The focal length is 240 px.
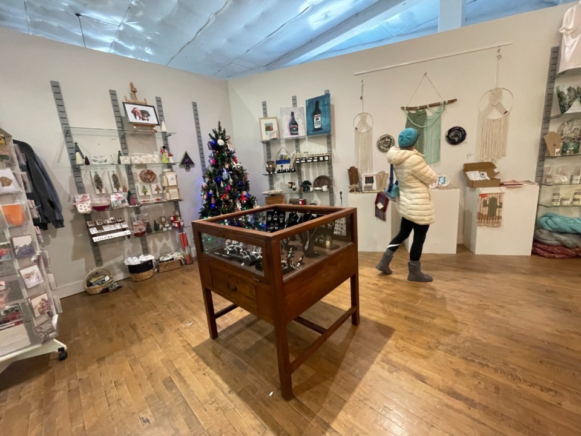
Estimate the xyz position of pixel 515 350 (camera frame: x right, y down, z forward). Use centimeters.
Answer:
(151, 89, 158)

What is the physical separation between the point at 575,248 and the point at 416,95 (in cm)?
273

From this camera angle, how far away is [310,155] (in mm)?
3965

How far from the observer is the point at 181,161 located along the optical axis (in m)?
3.75

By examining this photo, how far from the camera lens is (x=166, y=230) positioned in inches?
140

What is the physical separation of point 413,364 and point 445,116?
10.8 feet

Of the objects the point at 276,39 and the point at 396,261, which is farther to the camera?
the point at 276,39

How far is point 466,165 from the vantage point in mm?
3285

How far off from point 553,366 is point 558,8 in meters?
3.88

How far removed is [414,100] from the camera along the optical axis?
3.43 m

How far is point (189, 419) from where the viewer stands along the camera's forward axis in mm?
1289

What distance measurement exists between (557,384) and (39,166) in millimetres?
4603

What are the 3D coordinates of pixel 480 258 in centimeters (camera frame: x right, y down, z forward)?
(245, 52, 305)

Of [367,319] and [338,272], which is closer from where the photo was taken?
[338,272]

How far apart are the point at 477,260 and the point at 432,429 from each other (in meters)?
2.52

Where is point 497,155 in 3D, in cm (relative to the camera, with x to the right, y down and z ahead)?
(281, -85, 321)

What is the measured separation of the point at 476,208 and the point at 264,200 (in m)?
3.21

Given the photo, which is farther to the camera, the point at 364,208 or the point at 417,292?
the point at 364,208

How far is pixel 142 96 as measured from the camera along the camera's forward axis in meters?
3.33

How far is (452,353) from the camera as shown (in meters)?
1.59

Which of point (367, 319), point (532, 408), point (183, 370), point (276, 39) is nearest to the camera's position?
point (532, 408)

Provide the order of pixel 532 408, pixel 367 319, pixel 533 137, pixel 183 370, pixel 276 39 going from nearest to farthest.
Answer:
pixel 532 408
pixel 183 370
pixel 367 319
pixel 533 137
pixel 276 39

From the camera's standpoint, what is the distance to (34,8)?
2873 mm
